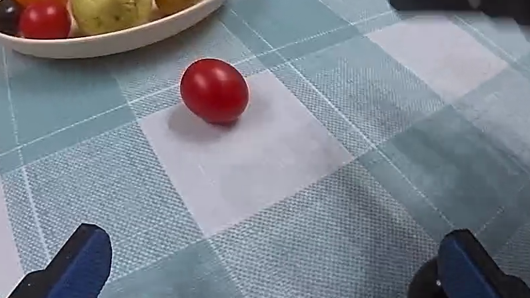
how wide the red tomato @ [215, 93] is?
Approximately 3.6 centimetres.
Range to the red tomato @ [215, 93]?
Approximately 19.9 centimetres.
